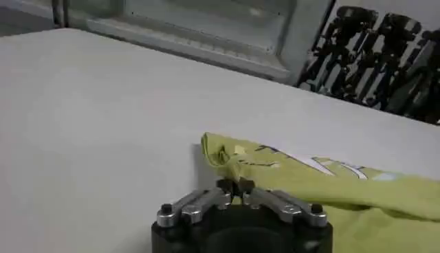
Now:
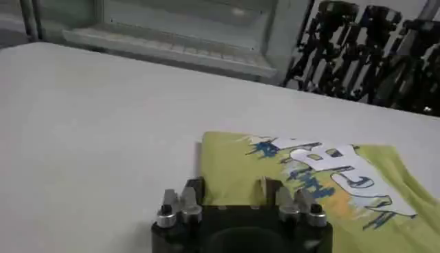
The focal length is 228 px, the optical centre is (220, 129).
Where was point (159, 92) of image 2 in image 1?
[179, 82]
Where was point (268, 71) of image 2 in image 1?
[282, 72]
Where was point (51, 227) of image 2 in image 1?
[89, 186]
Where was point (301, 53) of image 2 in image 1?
[316, 57]
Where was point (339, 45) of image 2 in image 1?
[355, 52]
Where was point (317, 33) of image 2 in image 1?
[333, 38]
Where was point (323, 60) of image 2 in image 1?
[337, 65]
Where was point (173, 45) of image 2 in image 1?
[190, 40]
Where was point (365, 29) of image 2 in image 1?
[382, 37]
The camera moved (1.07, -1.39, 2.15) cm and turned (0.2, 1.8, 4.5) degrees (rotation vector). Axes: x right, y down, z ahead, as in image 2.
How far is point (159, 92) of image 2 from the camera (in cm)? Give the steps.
Same point in image 1: (179, 82)
Lens distortion: small
Corrected for the turn = (179, 82) rotated by (-0.2, -1.8, -4.5) degrees = (168, 86)
Disparity in x = 168 - 159 = 9 px, too small to triangulate
Depth ≈ 40.8 cm
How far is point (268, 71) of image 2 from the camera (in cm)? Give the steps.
Same point in image 1: (282, 72)
Lens distortion: small
Corrected for the turn = (282, 72) rotated by (-0.2, -1.8, -4.5) degrees = (270, 69)
Disparity in x = 270 - 268 = 2 px, too small to triangulate
Depth ≈ 100.9 cm
